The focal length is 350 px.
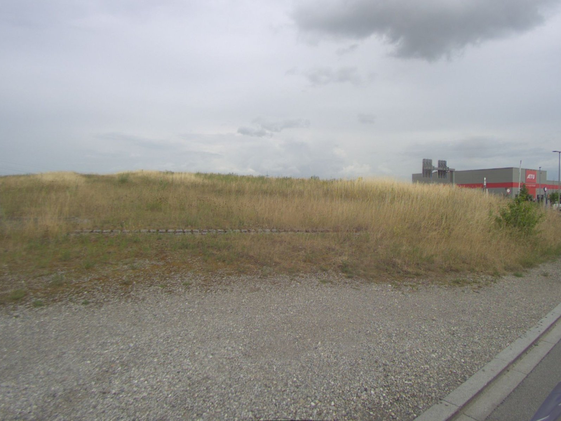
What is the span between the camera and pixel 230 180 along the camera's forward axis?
74.2 feet

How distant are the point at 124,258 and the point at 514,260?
8.20 m

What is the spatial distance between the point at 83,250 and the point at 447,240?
7.81 m

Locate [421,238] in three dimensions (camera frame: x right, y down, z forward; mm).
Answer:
(3490, 672, 8488)

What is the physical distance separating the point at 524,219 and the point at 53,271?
38.5ft

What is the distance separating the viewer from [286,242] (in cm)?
716

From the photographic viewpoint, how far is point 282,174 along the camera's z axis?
28439 mm

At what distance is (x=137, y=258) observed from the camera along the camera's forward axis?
568cm

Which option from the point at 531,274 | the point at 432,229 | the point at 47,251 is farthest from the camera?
the point at 432,229

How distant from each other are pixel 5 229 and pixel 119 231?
190 centimetres

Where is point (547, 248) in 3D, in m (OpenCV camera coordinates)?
(7.59, 1.03, 9.62)

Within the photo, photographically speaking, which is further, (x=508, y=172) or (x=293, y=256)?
(x=508, y=172)

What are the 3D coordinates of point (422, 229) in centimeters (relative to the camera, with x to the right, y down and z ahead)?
(361, 46, 870)

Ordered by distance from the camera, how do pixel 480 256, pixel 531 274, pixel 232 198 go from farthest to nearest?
1. pixel 232 198
2. pixel 480 256
3. pixel 531 274

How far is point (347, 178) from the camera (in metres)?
21.4

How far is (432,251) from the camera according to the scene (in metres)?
7.39

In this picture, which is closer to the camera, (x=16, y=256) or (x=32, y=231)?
(x=16, y=256)

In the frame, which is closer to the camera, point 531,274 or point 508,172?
point 531,274

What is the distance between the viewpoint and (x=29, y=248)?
602 cm

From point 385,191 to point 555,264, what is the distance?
883cm

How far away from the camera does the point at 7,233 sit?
6375 mm

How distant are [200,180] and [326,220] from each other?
49.2 feet

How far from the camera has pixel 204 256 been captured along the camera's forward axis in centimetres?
579
